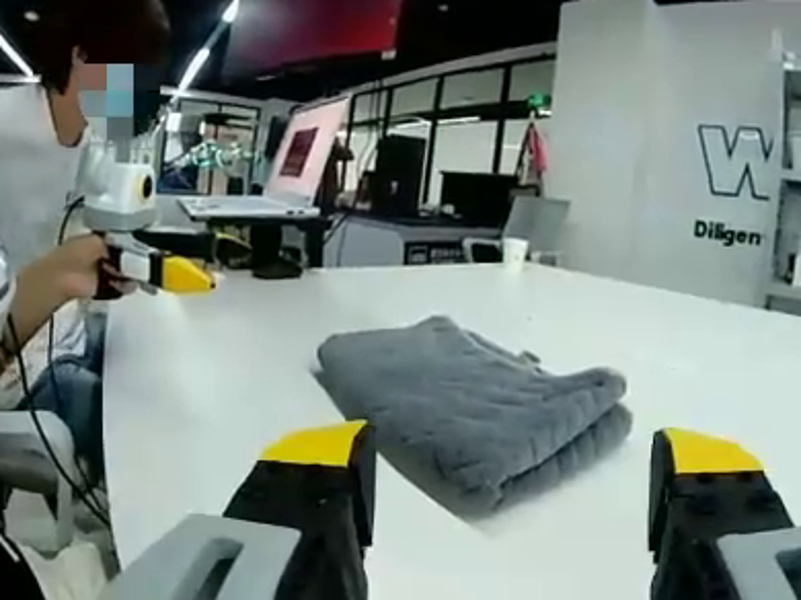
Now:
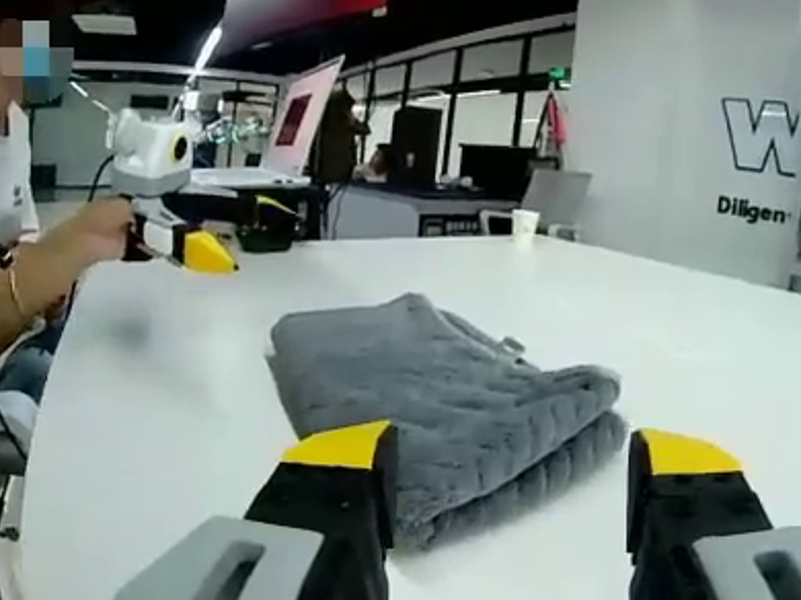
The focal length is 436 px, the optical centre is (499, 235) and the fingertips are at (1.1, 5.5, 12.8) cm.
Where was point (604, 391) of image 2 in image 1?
[614, 387]
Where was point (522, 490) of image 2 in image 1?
[561, 463]
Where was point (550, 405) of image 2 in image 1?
[574, 398]
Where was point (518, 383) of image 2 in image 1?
[541, 385]
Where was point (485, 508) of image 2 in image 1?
[535, 477]
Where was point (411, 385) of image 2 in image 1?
[454, 389]
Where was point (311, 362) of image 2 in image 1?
[364, 374]
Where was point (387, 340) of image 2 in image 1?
[423, 355]
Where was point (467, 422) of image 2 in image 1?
[507, 414]
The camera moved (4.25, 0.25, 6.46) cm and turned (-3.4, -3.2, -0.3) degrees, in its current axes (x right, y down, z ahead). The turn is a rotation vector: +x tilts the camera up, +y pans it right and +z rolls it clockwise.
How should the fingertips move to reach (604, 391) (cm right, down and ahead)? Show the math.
Same point in image 1: (614, 387)
Lens distortion: too large to triangulate
Depth by eye: about 24.9 cm
Right of the camera: about 6.5 cm
Down from the camera: about 9.5 cm
From the fingertips = (right, down, depth) - fingertips = (6.5, 9.5, 24.9) - (1.1, 5.5, 12.8) = (5.4, 4.0, 12.1) cm
Would the fingertips close on that exact spot? no
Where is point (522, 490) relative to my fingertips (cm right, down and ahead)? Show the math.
Same point in image 1: (561, 463)
Lens distortion: too large to triangulate
Depth by eye: about 20.6 cm
Right of the camera: about 1.3 cm
Down from the camera: about 13.7 cm
From the fingertips = (right, down, depth) - fingertips = (1.3, 13.7, 20.6) - (1.1, 5.5, 12.8) = (0.2, 8.2, 7.8) cm
Would the fingertips close on that exact spot? no
